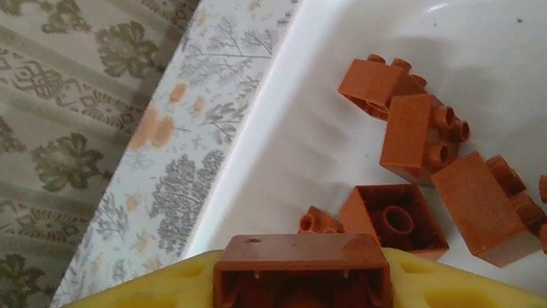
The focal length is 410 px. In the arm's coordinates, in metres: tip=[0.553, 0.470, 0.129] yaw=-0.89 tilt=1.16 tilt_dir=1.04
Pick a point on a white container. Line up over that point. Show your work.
White container: pixel (305, 23)
Going straight down, the gripper lands at: (302, 270)
Offset right in the image ≈ -0.023 m
Offset up in the image ≈ 0.124 m
Image right, in the arm's axes = (cos(yaw), sin(yaw)) = (cos(-0.89), sin(-0.89)) = (0.629, -0.777)
Image up, in the arm's axes = (-sin(yaw), cos(yaw)) = (0.777, 0.629)
Move = offset right × image right + offset up × image up = -0.023 × (0.629, -0.777) + 0.124 × (0.777, 0.629) = (0.082, 0.096) m
Goal = tip + move = (0.553, 0.470) + (0.082, 0.096) = (0.635, 0.566) m
Length of the move = √(0.082² + 0.096²) = 0.126 m
Lined up before the move (within 0.02 m)? 0.126 ≥ 0.02, so no
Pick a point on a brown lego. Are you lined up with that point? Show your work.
Brown lego: pixel (303, 266)
Going straight down, the gripper lands at: (302, 270)
Offset right in the image ≈ 0.013 m
Offset up in the image ≈ -0.004 m
Image right, in the arm's axes = (cos(yaw), sin(yaw)) = (cos(-0.89), sin(-0.89)) = (0.629, -0.777)
Image up, in the arm's axes = (-sin(yaw), cos(yaw)) = (0.777, 0.629)
Move = offset right × image right + offset up × image up = 0.013 × (0.629, -0.777) + (-0.004) × (0.777, 0.629) = (0.005, -0.013) m
Goal = tip + move = (0.553, 0.470) + (0.005, -0.013) = (0.558, 0.457) m
Length of the move = √(0.005² + (-0.013)²) = 0.014 m
Lined up (within 0.02 m)? 0.014 < 0.02, so yes
